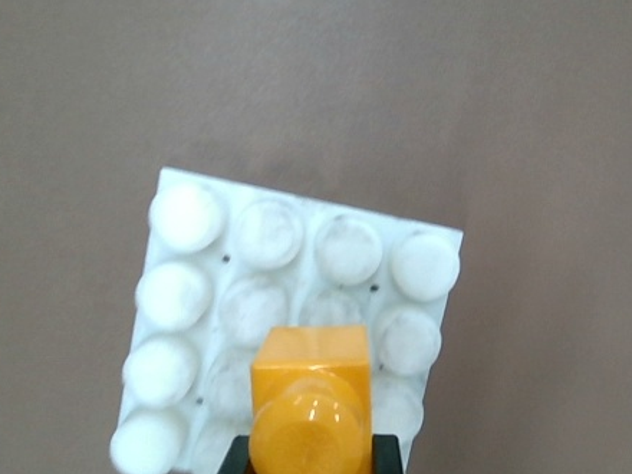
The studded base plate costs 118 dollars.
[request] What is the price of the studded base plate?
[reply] 118 dollars
[request] Not the pixel distance, the real one: how far is the yellow block located at (306, 444) from the surface at (5, 276)? Round it. Spell it out.
[reply] seven inches
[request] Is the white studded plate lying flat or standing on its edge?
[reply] Lying flat
[request] Depth estimate for the surface at (480, 377), please. Round it. Spell it out.
[reply] ten inches
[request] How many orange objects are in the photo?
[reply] There is one orange object.
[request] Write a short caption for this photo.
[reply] Glossy orange piece above a white studded plate
[request] Next: the yellow block located at (306, 444) or the surface at (144, 388), which is closer to the camera?
[reply] the yellow block located at (306, 444)
